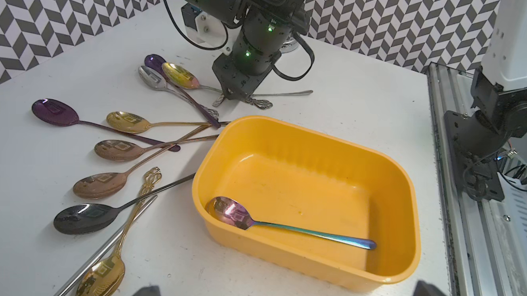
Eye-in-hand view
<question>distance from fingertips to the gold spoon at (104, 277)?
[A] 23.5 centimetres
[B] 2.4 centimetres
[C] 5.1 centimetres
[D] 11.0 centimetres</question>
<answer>A</answer>
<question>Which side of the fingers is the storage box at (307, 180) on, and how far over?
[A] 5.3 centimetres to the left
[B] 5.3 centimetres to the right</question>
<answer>B</answer>
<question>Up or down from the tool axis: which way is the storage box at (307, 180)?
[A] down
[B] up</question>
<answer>A</answer>
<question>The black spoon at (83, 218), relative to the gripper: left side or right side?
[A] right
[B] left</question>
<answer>B</answer>
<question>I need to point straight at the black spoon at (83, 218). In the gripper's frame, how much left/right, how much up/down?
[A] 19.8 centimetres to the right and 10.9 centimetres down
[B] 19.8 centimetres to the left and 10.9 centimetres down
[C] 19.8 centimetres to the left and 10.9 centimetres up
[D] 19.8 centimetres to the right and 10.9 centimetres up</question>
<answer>B</answer>
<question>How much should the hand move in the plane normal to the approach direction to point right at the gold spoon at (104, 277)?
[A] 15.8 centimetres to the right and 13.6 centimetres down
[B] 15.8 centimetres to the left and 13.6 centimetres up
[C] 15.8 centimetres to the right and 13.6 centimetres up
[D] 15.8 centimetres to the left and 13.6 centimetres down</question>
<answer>D</answer>
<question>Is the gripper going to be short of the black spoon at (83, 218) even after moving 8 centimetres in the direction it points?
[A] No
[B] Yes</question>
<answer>B</answer>
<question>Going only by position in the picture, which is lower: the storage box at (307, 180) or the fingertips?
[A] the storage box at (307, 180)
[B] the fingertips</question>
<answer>B</answer>
